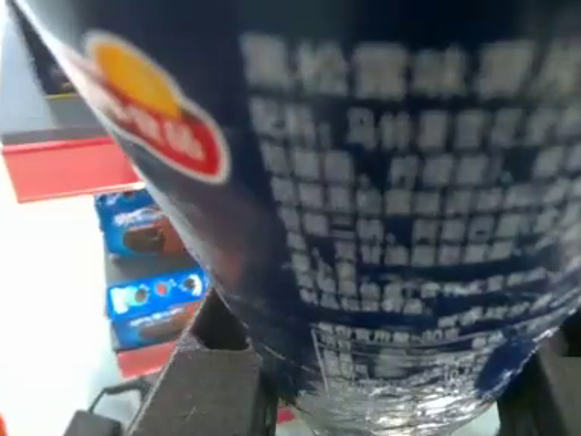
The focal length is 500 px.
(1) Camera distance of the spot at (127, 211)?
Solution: 71.5 cm.
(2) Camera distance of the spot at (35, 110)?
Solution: 35.9 cm.
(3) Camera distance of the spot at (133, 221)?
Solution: 72.0 cm.
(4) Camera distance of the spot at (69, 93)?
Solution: 37.4 cm.
